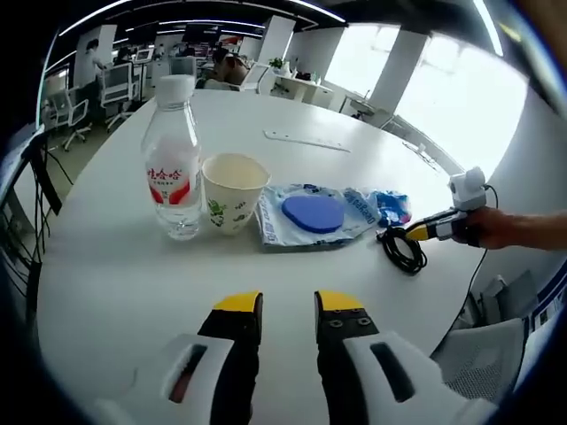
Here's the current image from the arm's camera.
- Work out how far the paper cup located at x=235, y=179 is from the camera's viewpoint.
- 21.4 centimeters
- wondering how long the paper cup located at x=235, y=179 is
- 8.7 centimeters
